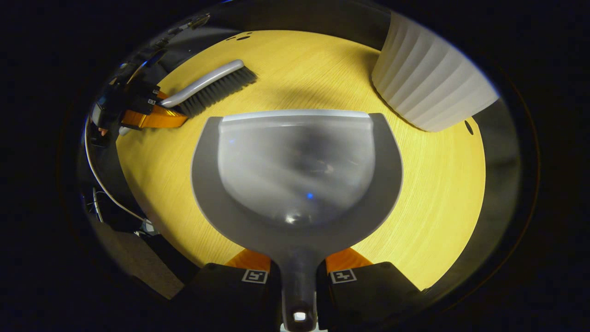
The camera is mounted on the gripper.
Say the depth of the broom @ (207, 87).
Close to 16.9 cm.
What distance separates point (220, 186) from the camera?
The camera is 14.5 cm from point (220, 186).
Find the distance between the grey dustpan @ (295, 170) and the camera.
The depth is 15.7 cm.
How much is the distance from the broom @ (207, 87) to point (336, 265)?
Around 29.2 cm, point to point.
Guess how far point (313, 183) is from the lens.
I'd say 15.5 cm.
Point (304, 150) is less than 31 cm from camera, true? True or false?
true
